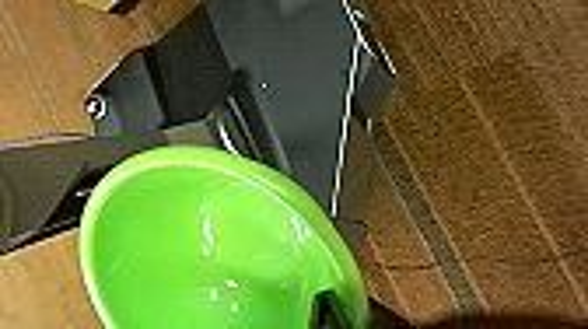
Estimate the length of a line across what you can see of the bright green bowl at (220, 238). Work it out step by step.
True span ≈ 12.3 cm
Edge pixels: (82, 238), (341, 238)
Span in the image = 341 - 82 = 259 px
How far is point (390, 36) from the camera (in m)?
0.724
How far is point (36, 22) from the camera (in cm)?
124.0
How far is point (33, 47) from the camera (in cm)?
127.7
